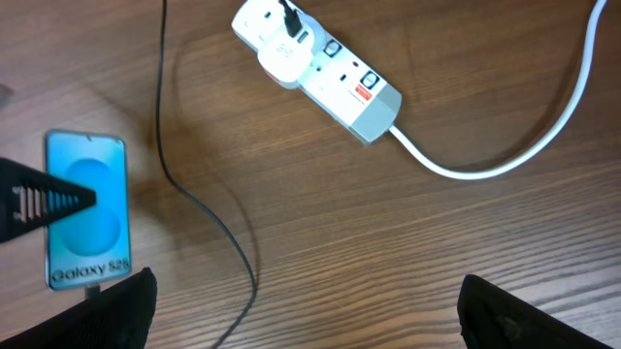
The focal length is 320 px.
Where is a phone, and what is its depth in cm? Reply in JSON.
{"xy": [89, 248], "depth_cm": 29.1}
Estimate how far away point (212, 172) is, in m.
0.37
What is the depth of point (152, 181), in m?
0.37
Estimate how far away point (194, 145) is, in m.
0.37
